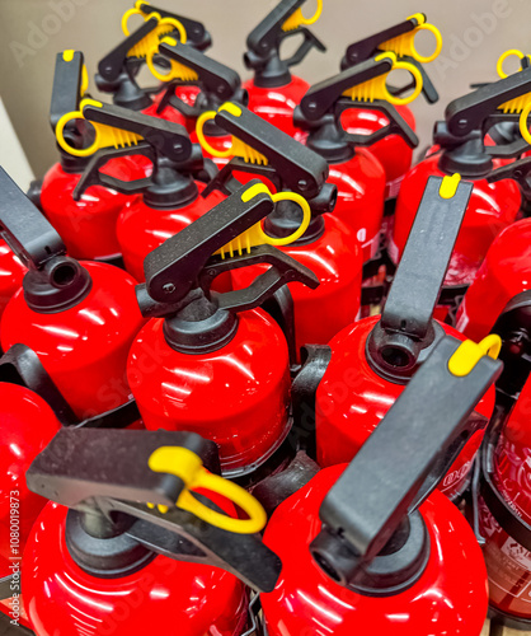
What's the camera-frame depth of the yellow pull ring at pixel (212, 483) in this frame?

Around 315 mm

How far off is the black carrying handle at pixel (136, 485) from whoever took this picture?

Around 308 mm

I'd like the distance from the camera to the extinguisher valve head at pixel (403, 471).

Around 302 mm

